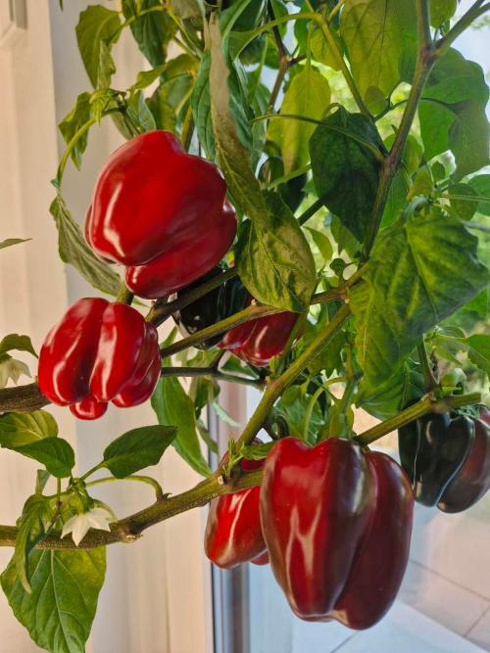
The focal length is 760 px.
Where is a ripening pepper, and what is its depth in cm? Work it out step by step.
Pixel: (336, 528)
Edges: (317, 445), (360, 628)
Apparent size = sqrt((360 - 317)^2 + (628 - 445)^2) = 188 px
Physical size: about 9.4 cm
Distance = focal length * physical size / apparent size = 760 * 9.4 / 188 = 38.0 cm
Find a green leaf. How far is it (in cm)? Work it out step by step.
Pixel: (231, 139)
Edges: (212, 16), (251, 219)
Apparent size = sqrt((251 - 212)^2 + (219 - 16)^2) = 207 px
Physical size: about 9.2 cm
Distance = focal length * physical size / apparent size = 760 * 9.2 / 207 = 33.8 cm
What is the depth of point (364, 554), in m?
0.381
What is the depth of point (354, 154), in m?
0.420
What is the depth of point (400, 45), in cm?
45.8
